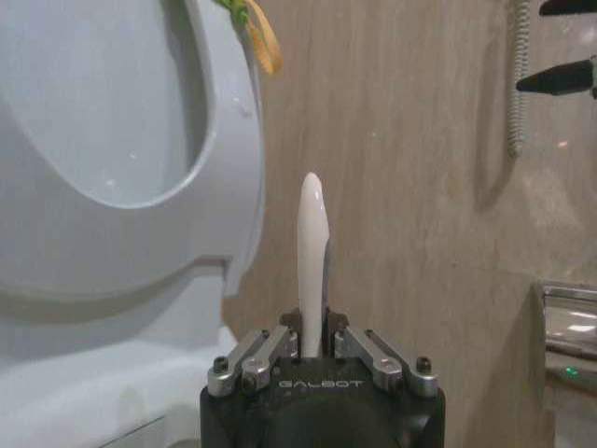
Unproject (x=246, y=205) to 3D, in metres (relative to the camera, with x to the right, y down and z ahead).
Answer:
(-0.074, -0.022, 0.397)

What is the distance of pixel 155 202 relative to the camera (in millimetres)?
286

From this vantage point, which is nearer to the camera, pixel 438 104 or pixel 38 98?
pixel 38 98

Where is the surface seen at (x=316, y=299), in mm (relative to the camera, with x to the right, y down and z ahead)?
(9, 33, 189)

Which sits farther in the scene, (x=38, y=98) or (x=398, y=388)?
(x=38, y=98)

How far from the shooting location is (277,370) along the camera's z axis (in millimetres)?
133

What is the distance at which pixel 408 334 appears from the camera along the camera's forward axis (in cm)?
60.7

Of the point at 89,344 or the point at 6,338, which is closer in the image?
the point at 6,338

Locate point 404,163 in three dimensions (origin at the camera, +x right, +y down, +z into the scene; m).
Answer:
(0.211, -0.101, 0.627)

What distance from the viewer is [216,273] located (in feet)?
1.273

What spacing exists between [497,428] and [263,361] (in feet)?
1.905

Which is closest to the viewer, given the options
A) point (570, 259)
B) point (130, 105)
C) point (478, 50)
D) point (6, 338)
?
point (6, 338)

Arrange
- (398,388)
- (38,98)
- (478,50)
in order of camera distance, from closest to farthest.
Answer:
(398,388)
(38,98)
(478,50)

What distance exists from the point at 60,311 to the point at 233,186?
0.193 m

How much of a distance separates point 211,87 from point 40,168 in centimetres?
19.2

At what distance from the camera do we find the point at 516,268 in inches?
20.64

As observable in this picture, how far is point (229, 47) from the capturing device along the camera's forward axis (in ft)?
1.305

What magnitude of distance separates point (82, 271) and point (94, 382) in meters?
0.081

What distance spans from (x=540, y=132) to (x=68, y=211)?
0.665m

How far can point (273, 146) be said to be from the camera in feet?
2.612

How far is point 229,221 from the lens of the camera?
0.379 metres

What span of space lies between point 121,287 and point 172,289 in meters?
0.067

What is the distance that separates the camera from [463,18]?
58.6 cm
